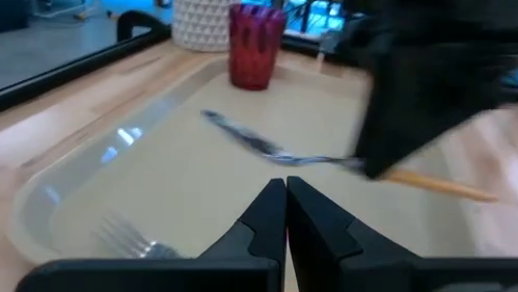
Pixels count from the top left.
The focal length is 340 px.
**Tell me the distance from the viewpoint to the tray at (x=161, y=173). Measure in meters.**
0.326 m

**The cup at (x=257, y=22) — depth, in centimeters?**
46.1 cm

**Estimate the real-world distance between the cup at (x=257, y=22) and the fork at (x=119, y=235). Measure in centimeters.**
32.6 cm

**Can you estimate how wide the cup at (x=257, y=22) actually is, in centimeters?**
7.1 cm

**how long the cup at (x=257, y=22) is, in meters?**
0.128 m

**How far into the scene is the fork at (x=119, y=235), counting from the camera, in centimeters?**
25.7 cm

